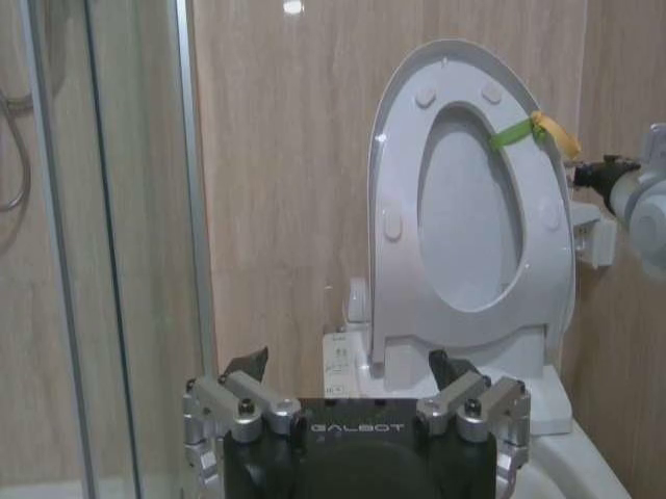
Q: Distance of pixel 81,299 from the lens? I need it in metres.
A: ~0.534 metres
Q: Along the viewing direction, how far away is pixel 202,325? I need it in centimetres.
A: ~90.1 centimetres
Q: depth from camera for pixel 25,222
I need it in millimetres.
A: ~856 millimetres
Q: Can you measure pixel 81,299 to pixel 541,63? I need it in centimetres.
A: ~112.8 centimetres
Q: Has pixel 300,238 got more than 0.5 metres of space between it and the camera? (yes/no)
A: Yes
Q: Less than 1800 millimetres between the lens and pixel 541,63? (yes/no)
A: Yes
